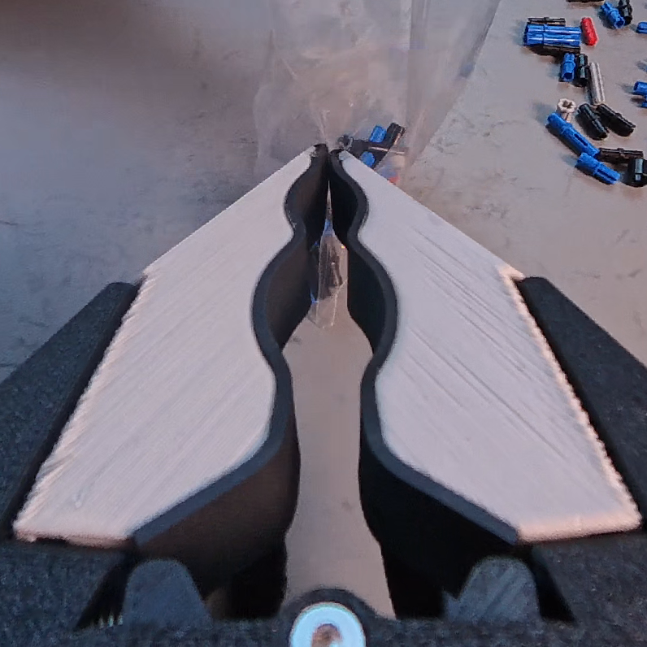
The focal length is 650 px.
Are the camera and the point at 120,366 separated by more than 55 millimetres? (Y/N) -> Y
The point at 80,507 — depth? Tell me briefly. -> Depth: 70 millimetres.
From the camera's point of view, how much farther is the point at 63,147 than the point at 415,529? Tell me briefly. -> 159 millimetres behind.
